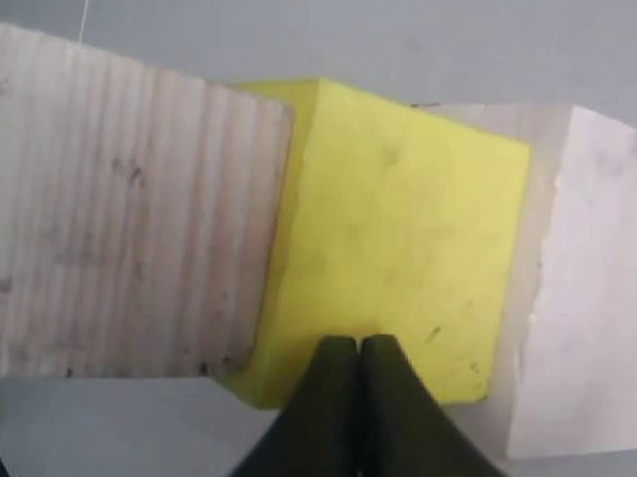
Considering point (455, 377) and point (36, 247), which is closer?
point (36, 247)

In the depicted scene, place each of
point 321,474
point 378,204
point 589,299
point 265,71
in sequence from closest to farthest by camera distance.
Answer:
point 321,474 → point 378,204 → point 589,299 → point 265,71

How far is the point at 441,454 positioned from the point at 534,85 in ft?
0.67

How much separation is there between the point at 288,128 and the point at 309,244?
0.84 inches

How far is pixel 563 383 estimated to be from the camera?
0.16 m

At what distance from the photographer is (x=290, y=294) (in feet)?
0.40

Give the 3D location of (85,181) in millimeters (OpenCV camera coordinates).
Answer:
(-35, -9, 103)

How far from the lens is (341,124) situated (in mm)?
120

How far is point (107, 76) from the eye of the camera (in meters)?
0.10

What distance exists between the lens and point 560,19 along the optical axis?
246 mm

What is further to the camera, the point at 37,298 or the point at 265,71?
the point at 265,71

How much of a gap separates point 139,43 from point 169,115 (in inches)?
21.92

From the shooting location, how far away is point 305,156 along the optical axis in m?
0.12

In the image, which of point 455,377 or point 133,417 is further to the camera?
point 133,417

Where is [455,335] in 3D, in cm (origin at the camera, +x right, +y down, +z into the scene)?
(2.9, 2.1, 14.4)

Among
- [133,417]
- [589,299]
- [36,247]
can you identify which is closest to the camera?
[36,247]

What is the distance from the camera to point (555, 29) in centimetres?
24.8

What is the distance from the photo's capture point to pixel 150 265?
11.0 cm

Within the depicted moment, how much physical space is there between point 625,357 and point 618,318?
0.45 inches

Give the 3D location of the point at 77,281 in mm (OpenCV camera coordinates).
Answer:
(-36, 6, 105)

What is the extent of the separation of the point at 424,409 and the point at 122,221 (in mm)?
54

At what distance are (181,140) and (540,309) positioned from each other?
0.09 m

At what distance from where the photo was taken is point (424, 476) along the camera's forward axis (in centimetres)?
7.5
